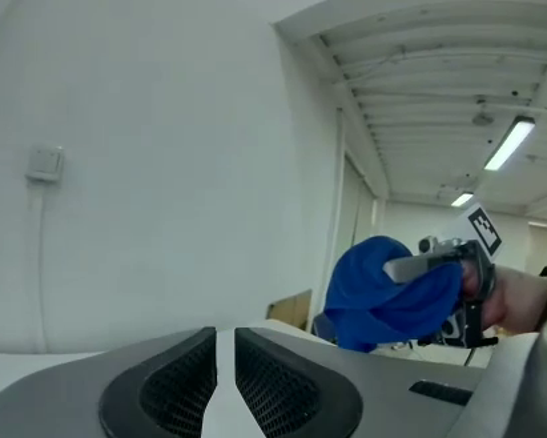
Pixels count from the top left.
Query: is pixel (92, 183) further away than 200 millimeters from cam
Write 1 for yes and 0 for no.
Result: 1
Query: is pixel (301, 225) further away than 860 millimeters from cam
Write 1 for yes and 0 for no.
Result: 1
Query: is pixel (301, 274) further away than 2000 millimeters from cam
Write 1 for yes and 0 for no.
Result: 0
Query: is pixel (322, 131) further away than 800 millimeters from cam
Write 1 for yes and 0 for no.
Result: 1
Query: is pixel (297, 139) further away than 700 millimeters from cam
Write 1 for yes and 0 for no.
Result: 1
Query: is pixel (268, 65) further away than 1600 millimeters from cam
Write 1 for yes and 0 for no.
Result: 0
